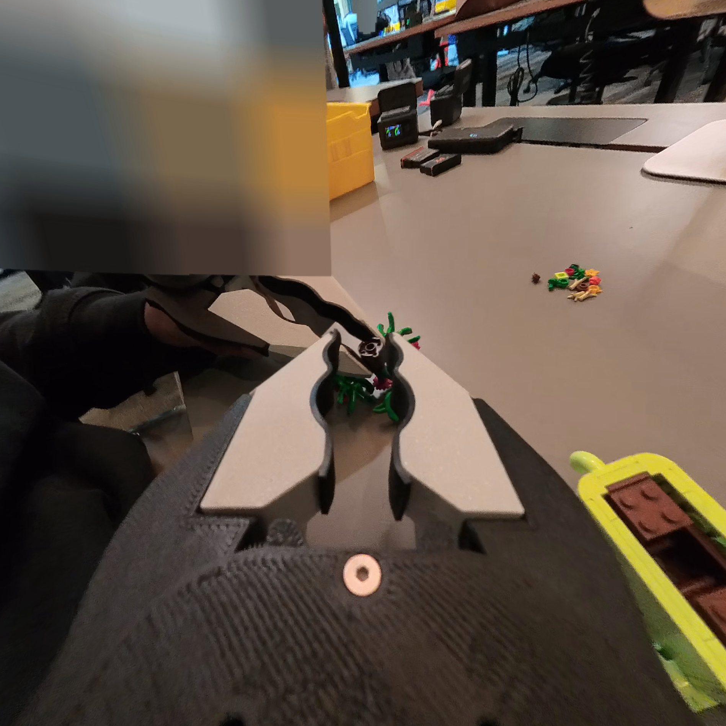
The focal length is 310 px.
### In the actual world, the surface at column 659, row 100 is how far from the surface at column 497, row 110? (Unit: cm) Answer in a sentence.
The real-world distance between the surface at column 659, row 100 and the surface at column 497, row 110 is approximately 149.8 centimeters.

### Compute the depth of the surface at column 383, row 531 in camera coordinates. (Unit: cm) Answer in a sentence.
The range from the camera to the surface at column 383, row 531 is 16.2 centimeters.

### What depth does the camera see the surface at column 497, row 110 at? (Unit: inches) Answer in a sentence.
Measured from the camera, the surface at column 497, row 110 is 25.3 inches away.

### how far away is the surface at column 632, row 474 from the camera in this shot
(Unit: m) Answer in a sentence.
In this image, the depth of the surface at column 632, row 474 is roughly 0.114 meters.

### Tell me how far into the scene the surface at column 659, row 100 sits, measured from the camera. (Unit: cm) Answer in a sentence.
Measured from the camera, the surface at column 659, row 100 is 141.1 centimeters away.

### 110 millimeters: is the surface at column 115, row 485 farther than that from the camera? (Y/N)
Y

